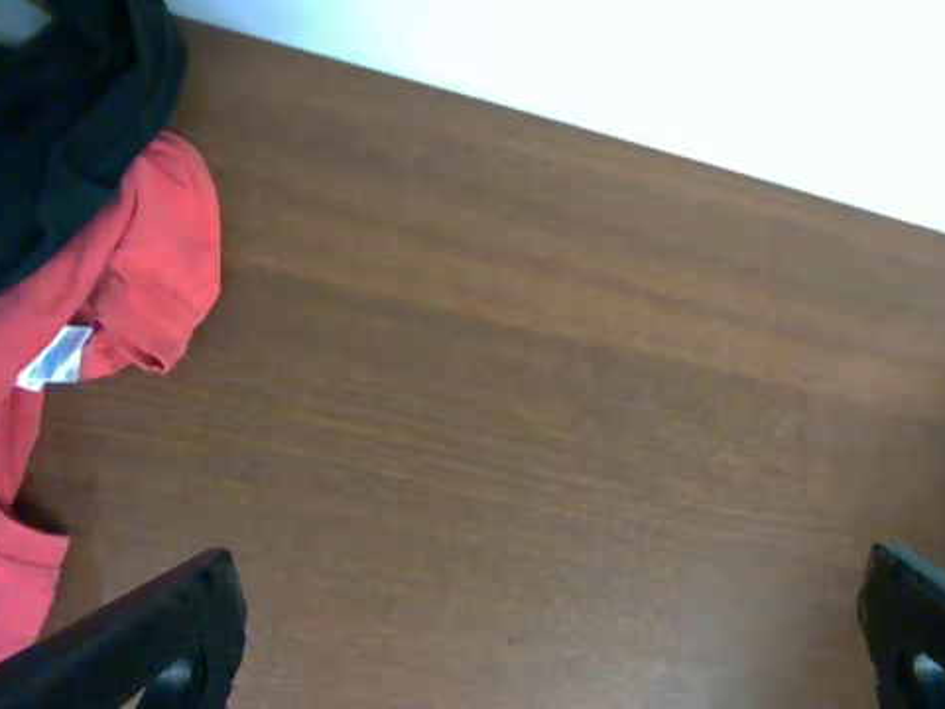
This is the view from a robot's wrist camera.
How far past the fingertips, in the pointing direction, is the orange-red cloth at column 128, row 282? Reply in plain English.
225 millimetres or so.
How close are the fingertips to the small white label at column 54, row 367, distance-wise? Reply in plain English.
Around 334 millimetres, I'd say.
So is the orange-red cloth at column 128, row 282 left of the fingers, or right of them? Reply in plain English.
It's left for the orange-red cloth at column 128, row 282.
